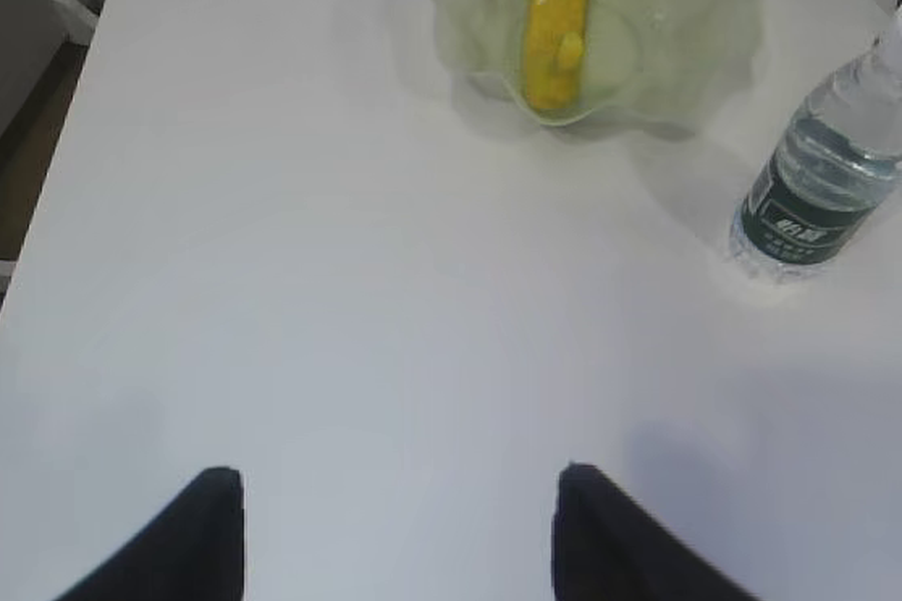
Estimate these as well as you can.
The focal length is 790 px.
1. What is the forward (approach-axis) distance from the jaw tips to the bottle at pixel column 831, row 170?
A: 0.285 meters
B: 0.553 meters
A
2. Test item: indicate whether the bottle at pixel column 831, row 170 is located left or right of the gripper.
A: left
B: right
B
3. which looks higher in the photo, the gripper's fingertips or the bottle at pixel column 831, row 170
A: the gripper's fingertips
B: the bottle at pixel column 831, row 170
B
